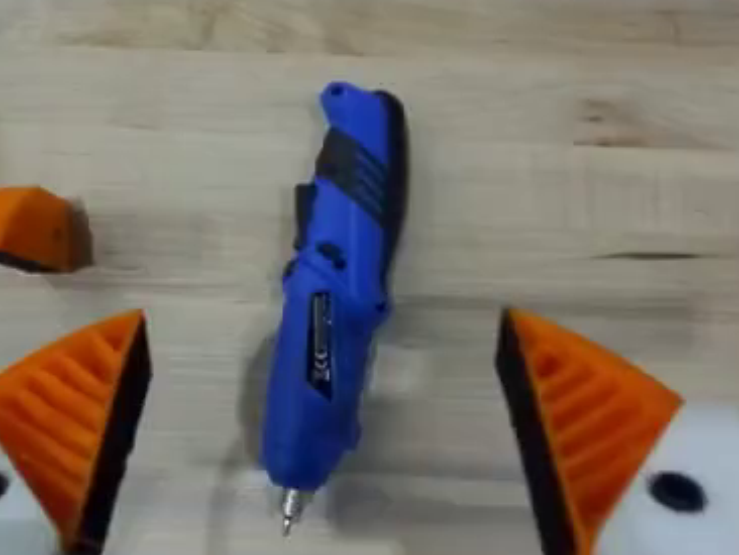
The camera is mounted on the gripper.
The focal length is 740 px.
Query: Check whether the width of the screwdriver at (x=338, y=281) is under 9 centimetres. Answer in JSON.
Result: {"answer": true}
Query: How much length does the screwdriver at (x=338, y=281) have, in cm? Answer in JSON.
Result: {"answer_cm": 22.3}
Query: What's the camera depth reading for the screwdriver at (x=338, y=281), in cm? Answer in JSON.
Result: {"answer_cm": 35.4}
